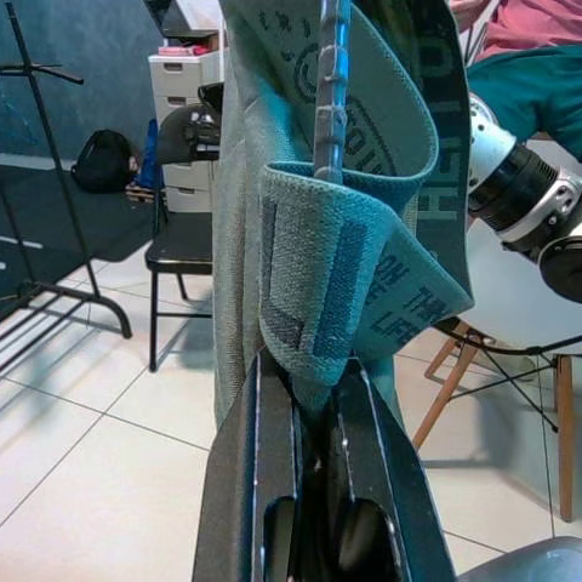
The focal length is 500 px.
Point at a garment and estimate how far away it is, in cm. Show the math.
Pixel: (566, 91)
Endpoints: (555, 46), (555, 141)
Apparent span = 141 - 46 = 95 px
Physical span ≈ 17.3 cm
Depth = focal length * physical span / apparent span = 500 * 17.3 / 95 = 91.1 cm
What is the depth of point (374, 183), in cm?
8.0
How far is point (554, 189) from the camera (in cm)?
34.8
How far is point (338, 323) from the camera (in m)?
0.071
